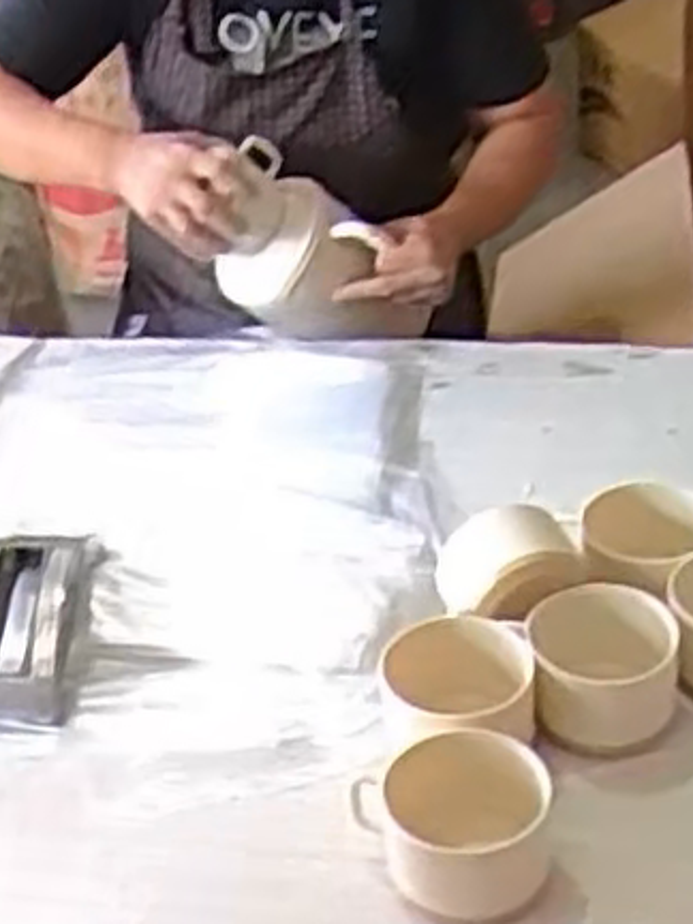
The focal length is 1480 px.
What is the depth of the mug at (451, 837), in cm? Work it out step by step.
Opposite edges: (348, 802), (553, 802)
True span ≈ 11.3 cm
Span in pixels = 553 − 348 = 205 px
Depth = focal length × true span / span in pixels = 1480 × 11.3 / 205 = 81.6 cm
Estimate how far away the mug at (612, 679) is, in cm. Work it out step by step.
Opposite edges: (602, 582), (602, 755)
True span ≈ 10.4 cm
Span in pixels = 755 − 582 = 173 px
Depth = focal length × true span / span in pixels = 1480 × 10.4 / 173 = 89.0 cm
